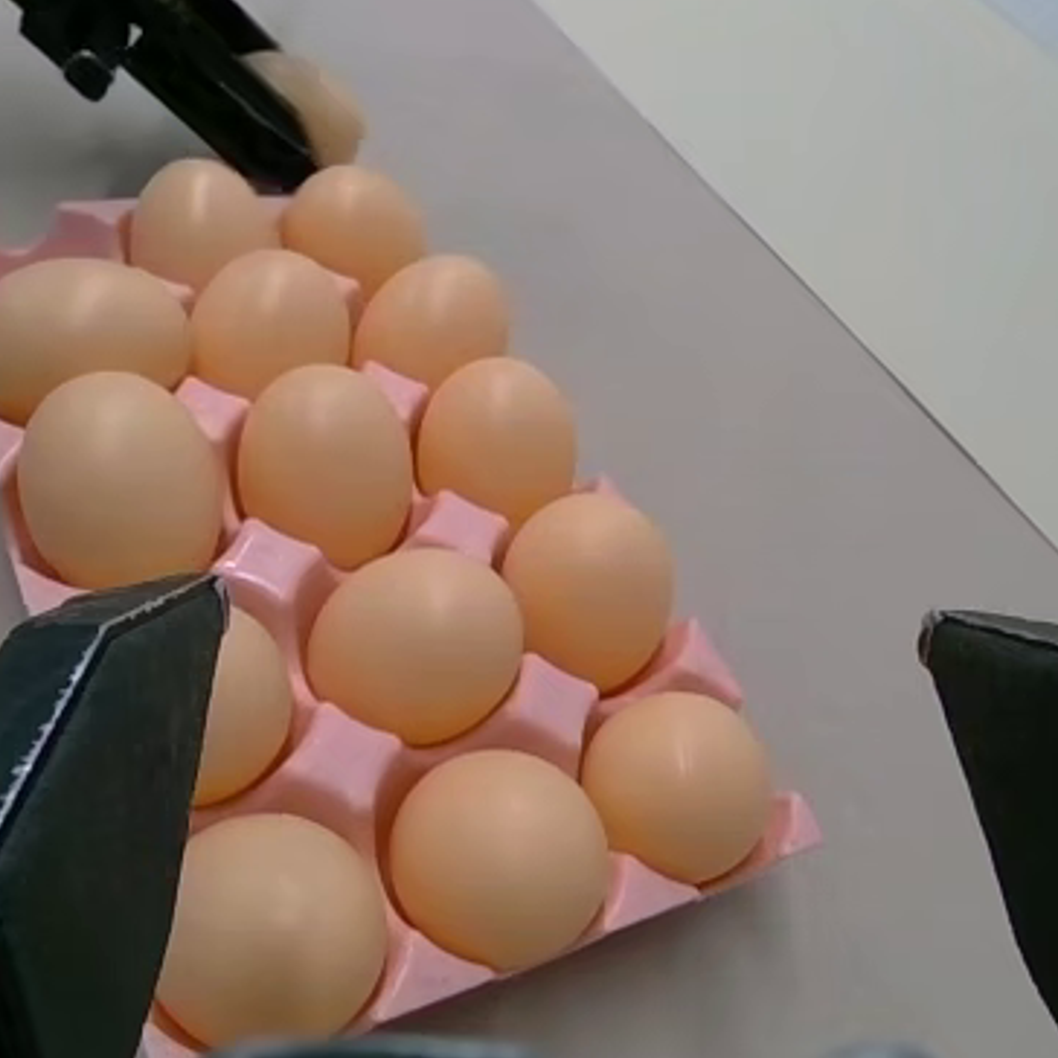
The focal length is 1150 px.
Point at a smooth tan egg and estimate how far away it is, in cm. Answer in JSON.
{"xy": [414, 643], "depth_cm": 22.3}
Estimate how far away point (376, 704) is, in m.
0.222
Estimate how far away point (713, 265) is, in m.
0.429
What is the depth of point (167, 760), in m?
0.086
